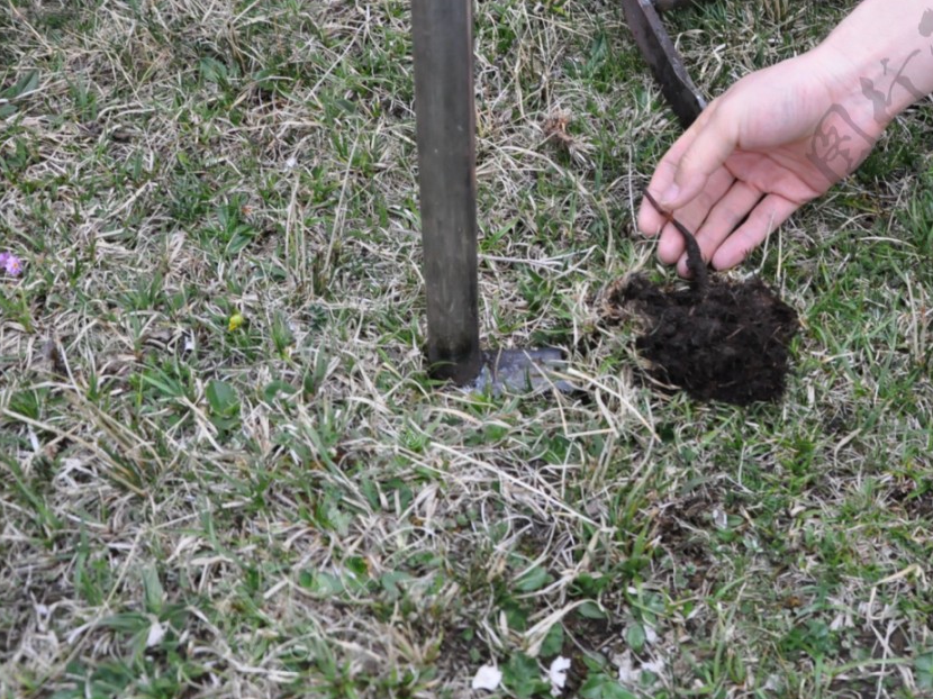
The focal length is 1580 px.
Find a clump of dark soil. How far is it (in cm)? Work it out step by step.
Position in the image: (709, 332)
Opposite edges: (613, 287), (786, 368)
Span in the image = sqrt((786 - 613)^2 + (368 - 287)^2) = 191 px
Physical span: about 11.1 cm
Distance = focal length * physical span / span in the image = 1580 * 11.1 / 191 = 91.8 cm
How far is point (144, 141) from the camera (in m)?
0.99
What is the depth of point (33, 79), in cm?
101.9
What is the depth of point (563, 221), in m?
0.98
